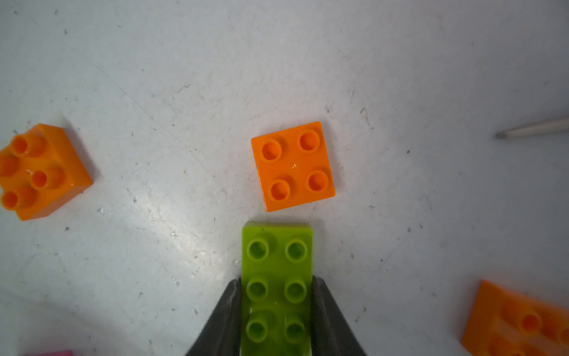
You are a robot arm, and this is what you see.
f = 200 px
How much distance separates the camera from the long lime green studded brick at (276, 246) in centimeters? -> about 8.4 cm
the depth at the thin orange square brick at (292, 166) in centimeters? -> about 8.8 cm
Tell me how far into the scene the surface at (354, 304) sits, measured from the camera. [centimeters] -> about 9.6 cm
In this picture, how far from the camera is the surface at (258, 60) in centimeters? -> about 9.7 cm
